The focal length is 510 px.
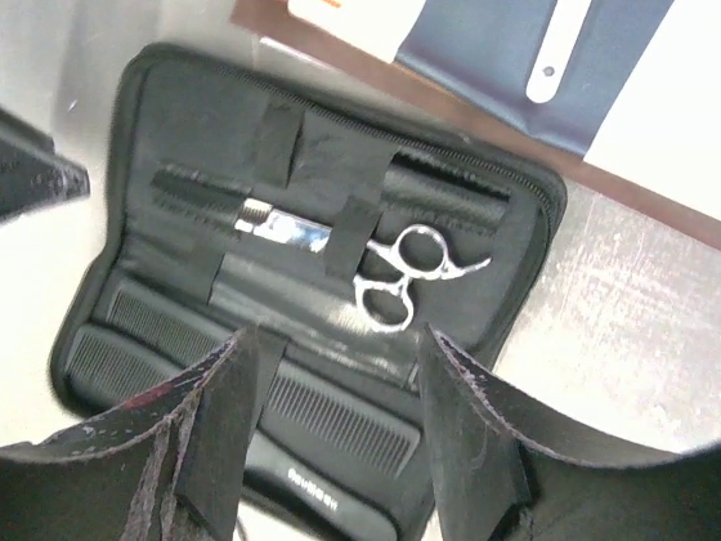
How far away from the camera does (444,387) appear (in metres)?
0.111

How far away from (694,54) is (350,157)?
0.144m

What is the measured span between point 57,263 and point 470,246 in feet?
0.818

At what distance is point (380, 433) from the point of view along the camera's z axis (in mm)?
258

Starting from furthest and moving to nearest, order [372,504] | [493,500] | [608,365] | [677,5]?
1. [372,504]
2. [608,365]
3. [677,5]
4. [493,500]

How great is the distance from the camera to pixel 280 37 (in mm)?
240

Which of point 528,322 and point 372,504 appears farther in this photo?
point 372,504

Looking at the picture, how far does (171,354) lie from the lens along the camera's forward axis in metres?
0.271

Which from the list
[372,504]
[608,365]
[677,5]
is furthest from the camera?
[372,504]

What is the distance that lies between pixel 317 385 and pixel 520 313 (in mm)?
108

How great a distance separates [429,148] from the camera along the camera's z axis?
0.724 feet

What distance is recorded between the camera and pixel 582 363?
23.8 centimetres

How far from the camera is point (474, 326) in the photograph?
0.774 feet

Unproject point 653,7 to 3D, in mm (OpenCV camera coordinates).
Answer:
(115, -104, 198)

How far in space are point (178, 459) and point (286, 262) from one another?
18.7 cm

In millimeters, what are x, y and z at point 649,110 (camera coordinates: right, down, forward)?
(118, -65, 205)

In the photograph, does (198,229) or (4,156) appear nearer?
(4,156)

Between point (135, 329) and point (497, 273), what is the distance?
0.193 meters

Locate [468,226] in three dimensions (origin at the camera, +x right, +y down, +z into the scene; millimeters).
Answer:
(47, -20, 223)

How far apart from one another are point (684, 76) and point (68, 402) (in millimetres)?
335

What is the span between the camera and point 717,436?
0.229 metres

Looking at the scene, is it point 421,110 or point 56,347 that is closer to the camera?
point 421,110

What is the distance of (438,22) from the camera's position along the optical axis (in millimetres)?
218
